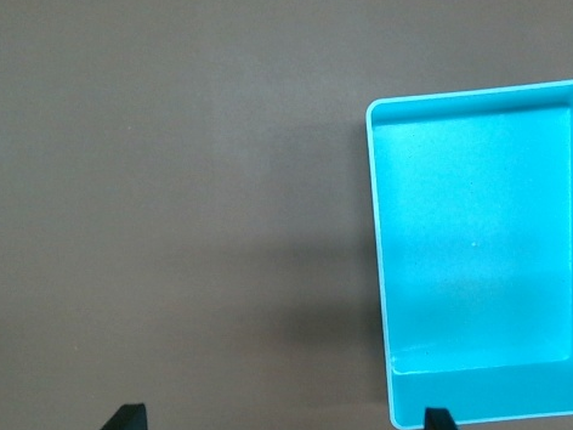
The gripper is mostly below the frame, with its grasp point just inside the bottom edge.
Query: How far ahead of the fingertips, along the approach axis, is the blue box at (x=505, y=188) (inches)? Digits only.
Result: 14.5
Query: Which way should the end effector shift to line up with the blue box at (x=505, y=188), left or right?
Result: right
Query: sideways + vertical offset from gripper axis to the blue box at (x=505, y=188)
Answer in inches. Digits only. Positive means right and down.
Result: 8.6, -3.3
